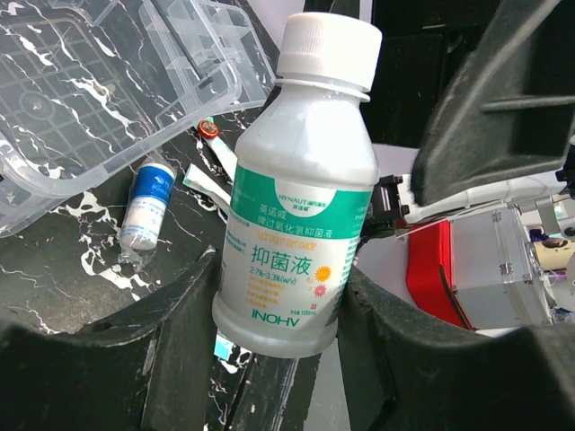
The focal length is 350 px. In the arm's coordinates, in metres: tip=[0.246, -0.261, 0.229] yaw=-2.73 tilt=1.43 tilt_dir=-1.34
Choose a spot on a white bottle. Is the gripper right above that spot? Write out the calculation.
White bottle: at (306, 174)
Going straight down, the gripper lands at: (64, 320)
Error right in the image ≈ -0.045 m, ignoring height (the point only appears right of the landing spot because of the viewpoint)
Error up in the image ≈ 0.001 m
Image right, in the arm's axes = (cos(yaw), sin(yaw)) = (cos(-2.73), sin(-2.73)) = (-0.916, -0.400)
Image up, in the arm's axes = (-sin(yaw), cos(yaw)) = (0.400, -0.916)
Move = error right · image right + error up · image up = -0.045 · (-0.916, -0.400) + 0.001 · (0.400, -0.916) = (0.042, 0.017) m
Goal = tip + move = (0.246, -0.261) + (0.042, 0.017) = (0.288, -0.244) m
Length of the move = √(0.042² + 0.017²) = 0.045 m
Lined up (within 0.02 m)? 0.045 ≥ 0.02, so no
